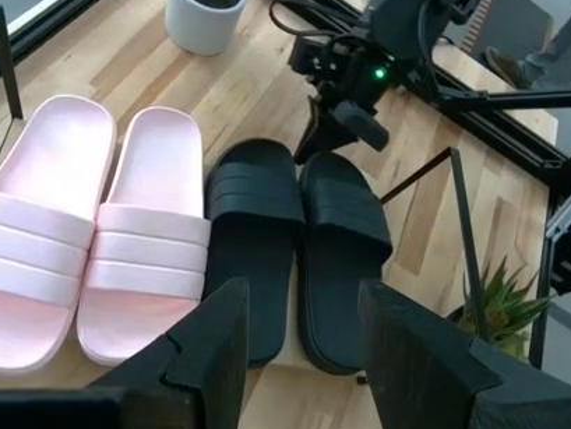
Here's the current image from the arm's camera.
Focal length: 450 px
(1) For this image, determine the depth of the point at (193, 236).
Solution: 38.4 centimeters.
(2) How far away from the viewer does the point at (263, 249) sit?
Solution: 43.5 centimeters.
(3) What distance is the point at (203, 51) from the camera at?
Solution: 61.0 centimeters.
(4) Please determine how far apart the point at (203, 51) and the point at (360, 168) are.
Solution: 26.8 centimeters.
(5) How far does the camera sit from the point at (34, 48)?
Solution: 51.4 centimeters.
